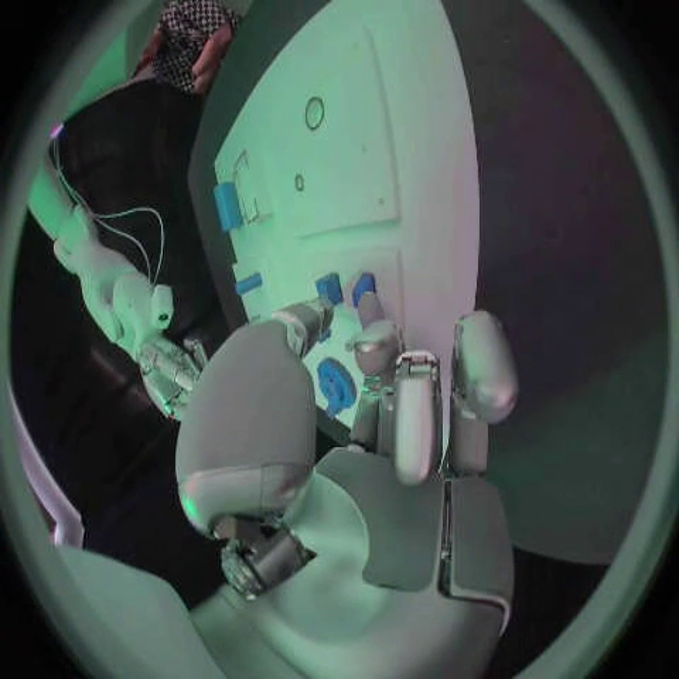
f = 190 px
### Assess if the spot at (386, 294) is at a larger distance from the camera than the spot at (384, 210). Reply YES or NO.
YES

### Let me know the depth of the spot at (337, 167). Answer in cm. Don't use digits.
twelve centimetres

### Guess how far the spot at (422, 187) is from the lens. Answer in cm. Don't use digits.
ten centimetres

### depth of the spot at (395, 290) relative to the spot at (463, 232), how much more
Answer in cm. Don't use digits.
four centimetres

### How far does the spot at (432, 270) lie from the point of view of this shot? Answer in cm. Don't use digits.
twelve centimetres

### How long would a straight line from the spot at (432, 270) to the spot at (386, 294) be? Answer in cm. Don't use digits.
four centimetres

